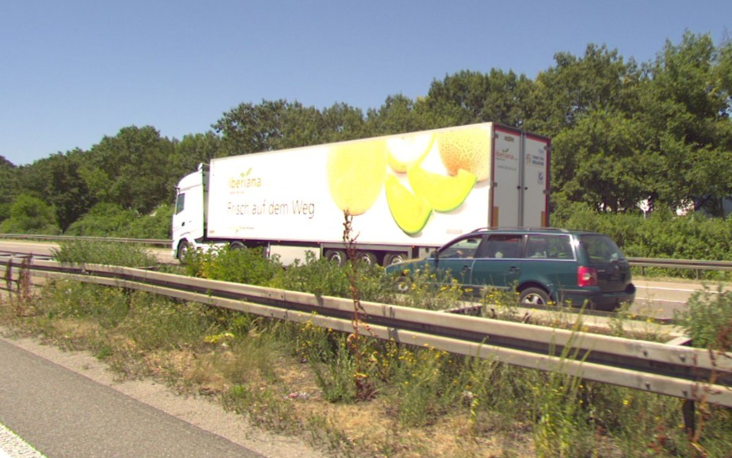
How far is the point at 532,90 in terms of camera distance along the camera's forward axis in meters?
41.6

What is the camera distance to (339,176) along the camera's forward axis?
60.1 ft

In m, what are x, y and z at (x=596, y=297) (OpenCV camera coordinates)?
(3.13, 0.91, 8.09)

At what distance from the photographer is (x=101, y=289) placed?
9872mm

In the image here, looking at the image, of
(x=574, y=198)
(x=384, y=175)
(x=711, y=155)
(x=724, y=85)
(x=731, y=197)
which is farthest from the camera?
(x=731, y=197)

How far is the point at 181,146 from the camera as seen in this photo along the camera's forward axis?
80.3 m

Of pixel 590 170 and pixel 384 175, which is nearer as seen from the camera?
pixel 590 170

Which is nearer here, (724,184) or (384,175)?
(384,175)

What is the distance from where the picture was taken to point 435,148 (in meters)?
15.5

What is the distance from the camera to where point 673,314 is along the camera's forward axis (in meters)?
7.47

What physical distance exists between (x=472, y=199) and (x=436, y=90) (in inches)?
1407

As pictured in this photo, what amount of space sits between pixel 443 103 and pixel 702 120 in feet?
62.0

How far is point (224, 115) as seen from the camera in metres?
67.8

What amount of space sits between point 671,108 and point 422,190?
2480cm

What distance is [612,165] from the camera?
14.2 meters

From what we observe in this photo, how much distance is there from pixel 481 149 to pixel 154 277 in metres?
8.48

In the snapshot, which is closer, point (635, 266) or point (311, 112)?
point (635, 266)

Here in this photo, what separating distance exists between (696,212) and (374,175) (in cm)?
1545

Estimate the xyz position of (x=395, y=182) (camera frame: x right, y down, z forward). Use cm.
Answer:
(83, -122, 1653)

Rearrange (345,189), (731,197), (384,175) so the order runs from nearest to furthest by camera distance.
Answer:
(384,175) → (345,189) → (731,197)

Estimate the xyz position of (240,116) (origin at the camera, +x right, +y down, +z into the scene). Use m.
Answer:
(-13.69, -12.20, 69.51)

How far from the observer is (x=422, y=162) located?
15815mm

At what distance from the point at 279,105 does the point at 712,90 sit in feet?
155
